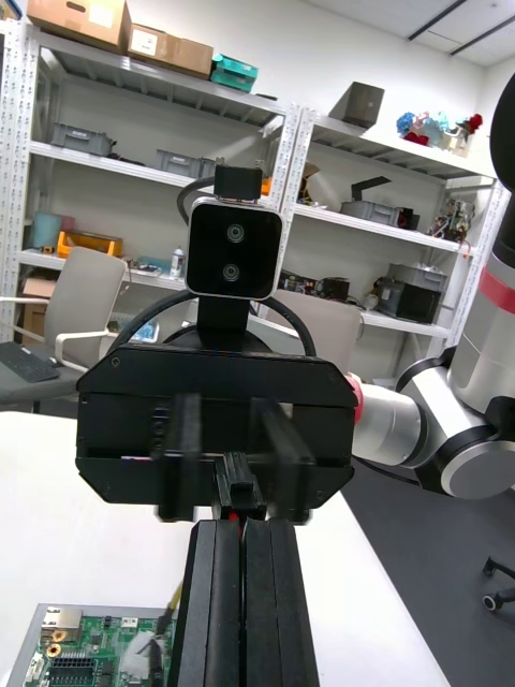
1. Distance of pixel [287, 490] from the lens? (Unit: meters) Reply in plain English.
The depth is 0.11m.
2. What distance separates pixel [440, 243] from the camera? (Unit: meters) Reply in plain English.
2.65m from the camera.
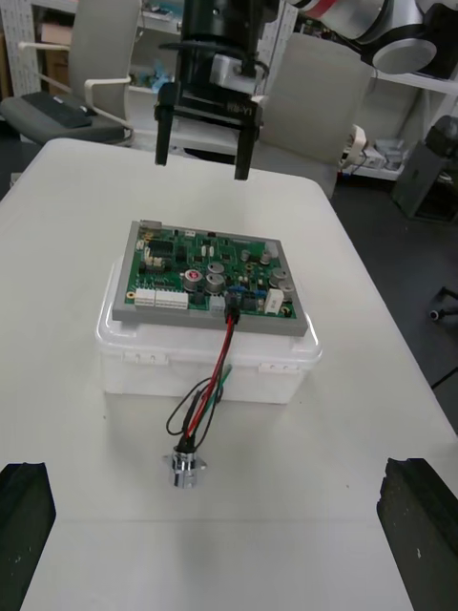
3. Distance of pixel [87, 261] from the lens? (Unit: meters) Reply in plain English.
The depth is 0.61m.
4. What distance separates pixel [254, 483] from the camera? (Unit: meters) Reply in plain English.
0.40m from the camera.
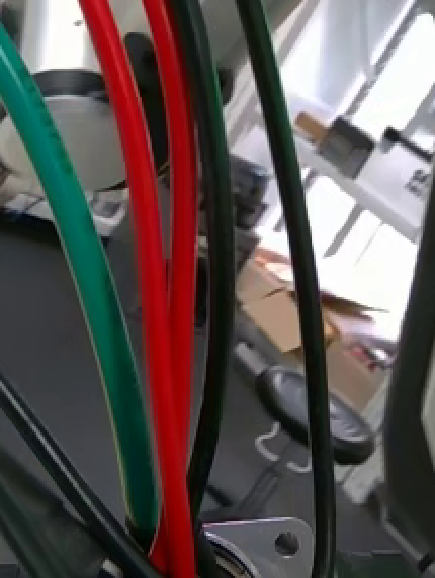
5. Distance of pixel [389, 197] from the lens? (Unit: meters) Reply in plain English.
The depth is 3.05m.
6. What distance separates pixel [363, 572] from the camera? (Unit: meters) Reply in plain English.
0.10m from the camera.
